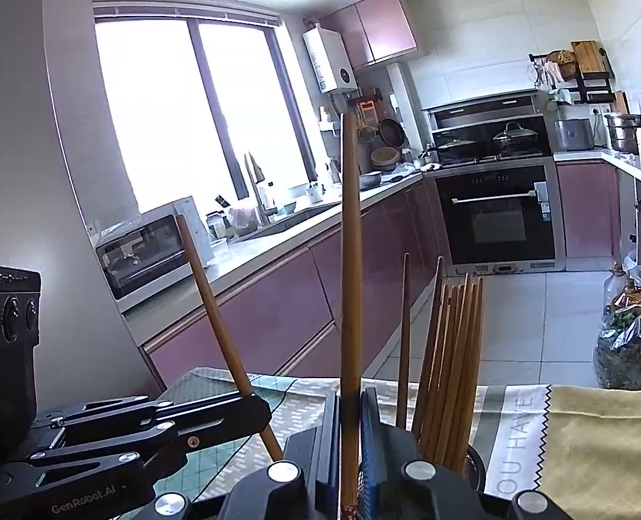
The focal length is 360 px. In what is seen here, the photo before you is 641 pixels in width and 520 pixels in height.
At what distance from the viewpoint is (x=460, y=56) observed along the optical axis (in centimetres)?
234.9

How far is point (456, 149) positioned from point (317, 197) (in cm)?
102.6

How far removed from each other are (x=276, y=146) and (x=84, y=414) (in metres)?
2.36

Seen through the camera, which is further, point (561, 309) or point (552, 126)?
point (552, 126)

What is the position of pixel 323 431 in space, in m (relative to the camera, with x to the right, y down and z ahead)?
(0.000, 0.045, 0.089)

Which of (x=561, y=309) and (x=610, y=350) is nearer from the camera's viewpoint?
(x=610, y=350)

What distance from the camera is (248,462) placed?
37.1 centimetres

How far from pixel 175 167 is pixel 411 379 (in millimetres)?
1526

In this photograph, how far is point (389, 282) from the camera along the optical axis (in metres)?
1.89

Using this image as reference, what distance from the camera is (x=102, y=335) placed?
2.039 ft

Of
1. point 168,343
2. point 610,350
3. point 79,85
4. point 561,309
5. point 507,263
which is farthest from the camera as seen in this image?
point 507,263

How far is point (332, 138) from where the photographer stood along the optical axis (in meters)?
2.48

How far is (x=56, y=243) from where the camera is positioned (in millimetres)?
564

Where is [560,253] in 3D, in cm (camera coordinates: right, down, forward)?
(154.8, -9.7, 200.1)

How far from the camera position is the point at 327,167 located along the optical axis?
97.83 inches

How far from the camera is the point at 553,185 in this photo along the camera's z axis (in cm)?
188.4

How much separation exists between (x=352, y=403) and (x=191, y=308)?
2.867ft
